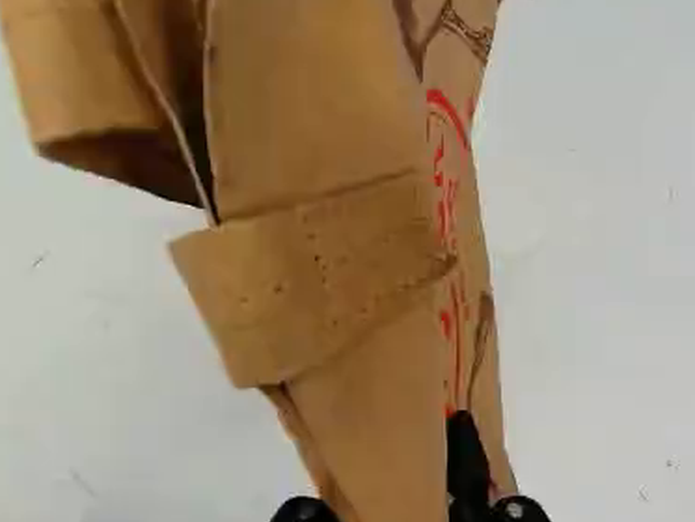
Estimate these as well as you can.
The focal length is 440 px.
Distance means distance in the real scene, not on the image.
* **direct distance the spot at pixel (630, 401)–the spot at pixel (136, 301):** 67.3 cm.
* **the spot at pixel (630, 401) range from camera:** 56.5 cm.
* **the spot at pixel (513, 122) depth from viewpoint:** 54.7 cm.
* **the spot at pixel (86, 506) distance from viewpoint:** 62.5 cm.
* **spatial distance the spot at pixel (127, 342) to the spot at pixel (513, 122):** 55.1 cm.
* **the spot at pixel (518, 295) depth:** 56.3 cm.
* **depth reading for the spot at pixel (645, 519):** 57.4 cm.
